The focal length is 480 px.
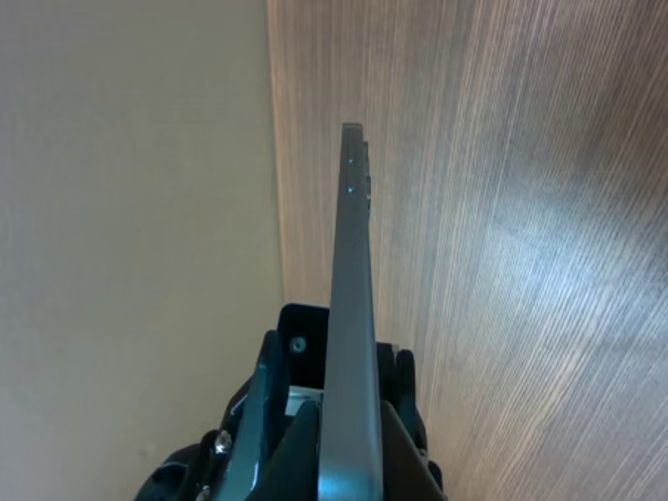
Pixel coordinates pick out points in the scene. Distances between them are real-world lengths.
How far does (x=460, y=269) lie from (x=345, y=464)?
350 millimetres

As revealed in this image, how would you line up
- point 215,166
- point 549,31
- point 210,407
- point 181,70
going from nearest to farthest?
point 549,31 < point 181,70 < point 215,166 < point 210,407

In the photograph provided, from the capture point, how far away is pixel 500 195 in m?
0.34

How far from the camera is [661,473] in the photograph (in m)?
0.33

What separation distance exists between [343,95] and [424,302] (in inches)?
8.13

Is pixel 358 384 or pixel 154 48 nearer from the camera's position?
pixel 358 384

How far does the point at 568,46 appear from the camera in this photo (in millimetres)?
263

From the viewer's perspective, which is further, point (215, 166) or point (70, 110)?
point (215, 166)

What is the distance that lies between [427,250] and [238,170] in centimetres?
24.2

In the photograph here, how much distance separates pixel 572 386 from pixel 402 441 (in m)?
0.34

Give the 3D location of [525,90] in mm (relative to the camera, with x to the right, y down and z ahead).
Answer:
(119, -99, 293)

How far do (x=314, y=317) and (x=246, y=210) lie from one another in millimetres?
362

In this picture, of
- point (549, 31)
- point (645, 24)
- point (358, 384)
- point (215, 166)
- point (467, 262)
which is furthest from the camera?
point (215, 166)

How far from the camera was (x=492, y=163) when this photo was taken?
33.3 cm

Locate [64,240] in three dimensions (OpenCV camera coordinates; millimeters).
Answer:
(-248, -10, 448)

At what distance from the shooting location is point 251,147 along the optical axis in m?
0.54

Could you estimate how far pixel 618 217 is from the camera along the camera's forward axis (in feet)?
0.92

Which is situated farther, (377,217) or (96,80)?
(377,217)

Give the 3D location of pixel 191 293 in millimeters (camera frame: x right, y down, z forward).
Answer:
(-173, 52, 590)

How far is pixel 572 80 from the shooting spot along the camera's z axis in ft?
0.88

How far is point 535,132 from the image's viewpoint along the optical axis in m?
0.30

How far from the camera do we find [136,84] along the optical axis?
0.42m

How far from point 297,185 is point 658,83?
1.243 feet
